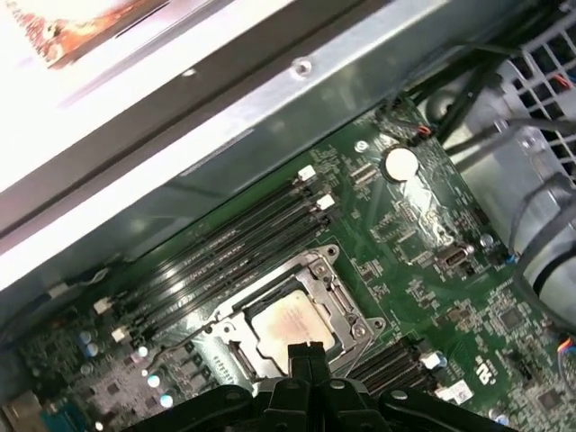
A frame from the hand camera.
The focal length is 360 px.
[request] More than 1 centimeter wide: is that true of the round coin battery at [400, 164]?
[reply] Yes
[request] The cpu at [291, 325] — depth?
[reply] About 22.1 centimeters
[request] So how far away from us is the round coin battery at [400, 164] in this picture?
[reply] About 22.3 centimeters
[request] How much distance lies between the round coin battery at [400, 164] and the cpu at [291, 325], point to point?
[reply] About 12.1 centimeters
